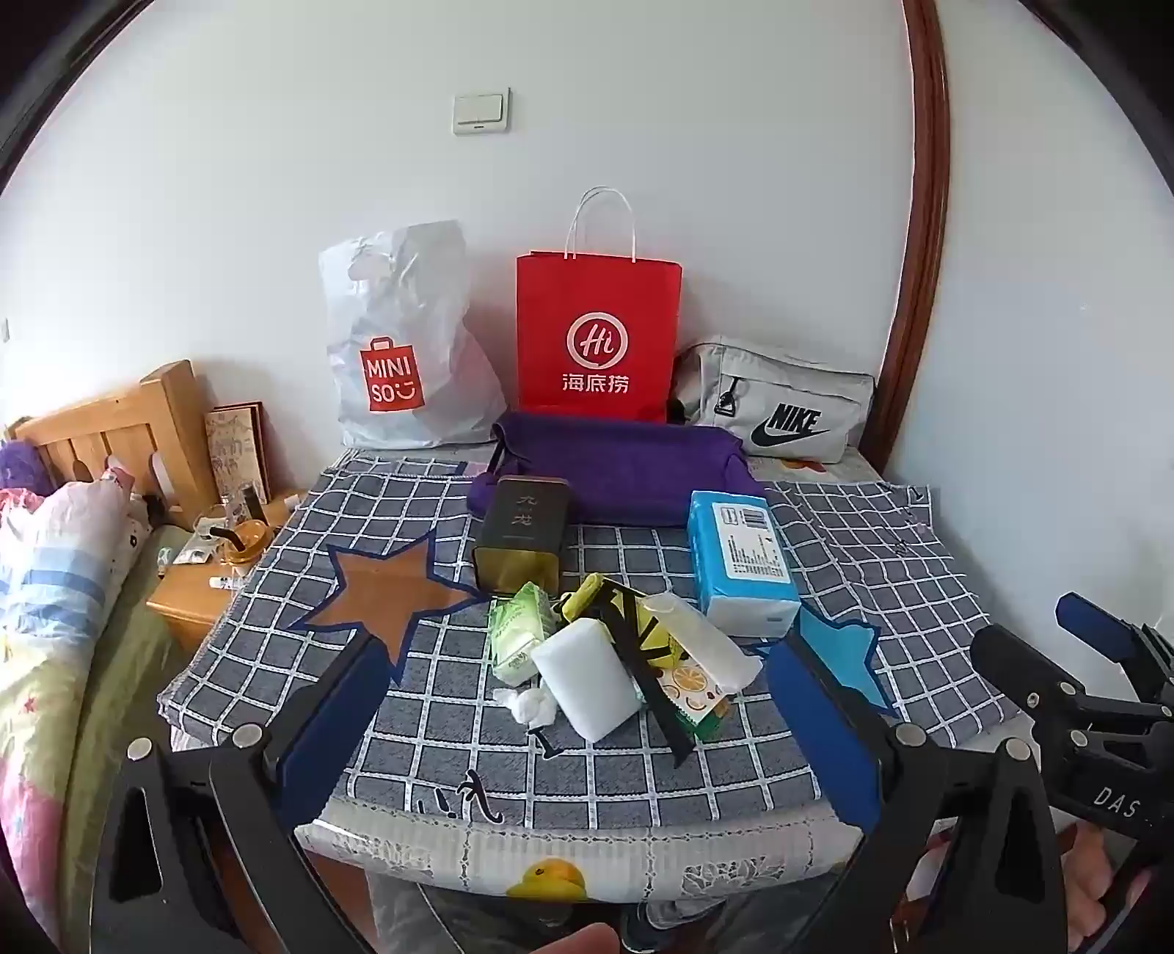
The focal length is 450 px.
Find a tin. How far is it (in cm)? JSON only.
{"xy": [522, 533], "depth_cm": 40.7}
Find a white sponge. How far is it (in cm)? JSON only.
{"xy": [588, 679], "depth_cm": 29.8}
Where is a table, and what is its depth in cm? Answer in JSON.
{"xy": [844, 544], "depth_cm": 51.7}
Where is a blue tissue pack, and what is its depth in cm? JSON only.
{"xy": [742, 562], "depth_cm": 39.7}
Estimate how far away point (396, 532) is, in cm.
48.9
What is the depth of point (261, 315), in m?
0.640
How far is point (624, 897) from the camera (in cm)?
21.9
